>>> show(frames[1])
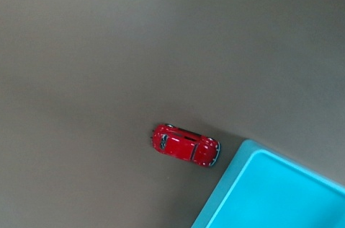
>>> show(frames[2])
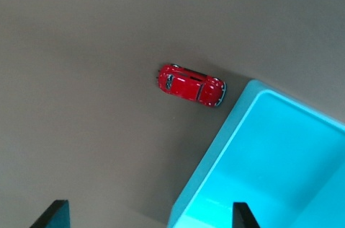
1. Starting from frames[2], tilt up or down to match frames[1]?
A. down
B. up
B
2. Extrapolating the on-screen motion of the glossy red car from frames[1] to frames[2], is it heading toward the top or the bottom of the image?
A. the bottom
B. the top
B
